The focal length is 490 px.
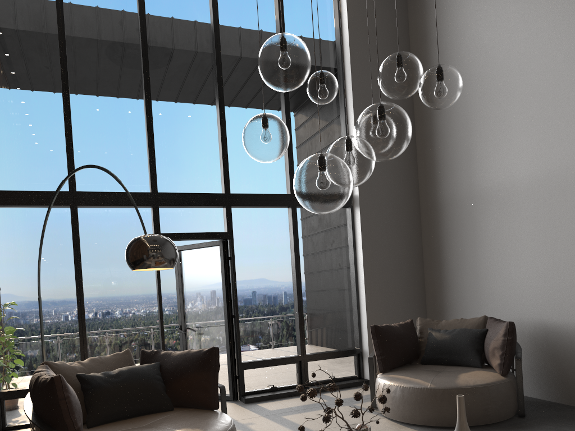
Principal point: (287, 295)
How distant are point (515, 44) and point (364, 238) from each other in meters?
2.66

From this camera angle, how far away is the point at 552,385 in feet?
16.3

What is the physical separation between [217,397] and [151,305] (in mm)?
2108

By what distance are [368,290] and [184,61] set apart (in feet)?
11.8

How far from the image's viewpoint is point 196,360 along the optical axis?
13.0ft

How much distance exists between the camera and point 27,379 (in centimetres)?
518

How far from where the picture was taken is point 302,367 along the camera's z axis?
625 centimetres

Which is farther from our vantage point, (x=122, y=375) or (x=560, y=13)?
(x=560, y=13)

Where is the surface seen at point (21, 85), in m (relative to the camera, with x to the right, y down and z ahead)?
(-2.81, -2.23, 5.20)

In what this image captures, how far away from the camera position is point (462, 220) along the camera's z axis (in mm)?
6011

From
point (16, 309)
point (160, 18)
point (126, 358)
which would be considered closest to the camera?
point (126, 358)

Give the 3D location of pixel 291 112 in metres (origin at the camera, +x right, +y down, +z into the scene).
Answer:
(0.05, -2.37, 6.35)

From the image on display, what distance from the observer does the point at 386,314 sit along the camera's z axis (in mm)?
6529

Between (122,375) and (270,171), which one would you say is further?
(270,171)

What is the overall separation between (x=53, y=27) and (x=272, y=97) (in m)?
2.54

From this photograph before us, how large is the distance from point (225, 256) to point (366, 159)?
3924mm

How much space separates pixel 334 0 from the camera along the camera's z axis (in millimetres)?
6570

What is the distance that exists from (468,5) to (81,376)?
5.76 m

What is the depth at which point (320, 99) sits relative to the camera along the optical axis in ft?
8.35

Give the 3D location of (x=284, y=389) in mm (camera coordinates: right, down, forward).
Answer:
(-39, 1186, 6180)

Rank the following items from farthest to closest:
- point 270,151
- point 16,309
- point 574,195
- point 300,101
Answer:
point 300,101 > point 16,309 > point 574,195 > point 270,151

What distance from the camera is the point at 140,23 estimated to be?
18.2ft

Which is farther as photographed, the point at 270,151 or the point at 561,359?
the point at 561,359
